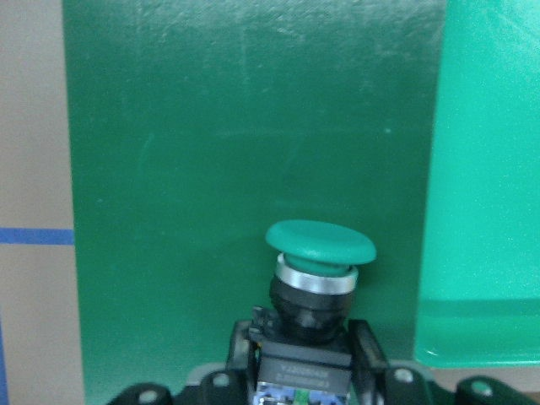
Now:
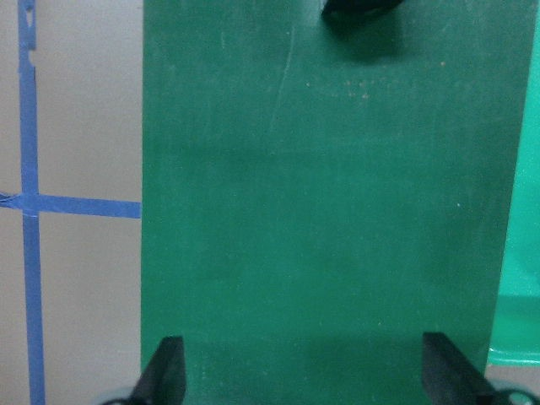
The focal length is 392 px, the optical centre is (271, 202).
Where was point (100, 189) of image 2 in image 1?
[53, 218]
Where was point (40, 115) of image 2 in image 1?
out of view
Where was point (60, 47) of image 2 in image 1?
[3, 83]
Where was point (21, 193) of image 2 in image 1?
out of view
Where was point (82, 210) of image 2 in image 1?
[36, 240]
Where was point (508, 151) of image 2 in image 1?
[423, 173]
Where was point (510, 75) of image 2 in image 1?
[420, 101]
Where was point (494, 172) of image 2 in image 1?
[412, 194]
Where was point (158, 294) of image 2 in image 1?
[98, 326]
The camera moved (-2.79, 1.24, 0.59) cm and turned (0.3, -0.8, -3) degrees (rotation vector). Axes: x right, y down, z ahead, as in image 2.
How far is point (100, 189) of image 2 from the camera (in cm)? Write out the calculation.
Same point in image 1: (53, 218)
Lens distortion: small
Without the rotation = (53, 218) rotated by (-0.3, 0.8, 3) degrees = (59, 209)
Parallax in x = 59 - 100 = -41 px
Pixels from centre = 59 - 271 = -212 px
Depth = (focal length * move right - pixels from centre * move ahead) / parallax = (392 * (-2.79) - (-212) * 0.59) / (-41) = (-1093.68 - (-125.08)) / (-41) = -968.6 / (-41) = 23.6 cm
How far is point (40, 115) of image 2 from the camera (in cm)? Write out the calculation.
Same point in image 1: out of view, so can't triangulate
Depth ≈ 22.8 cm
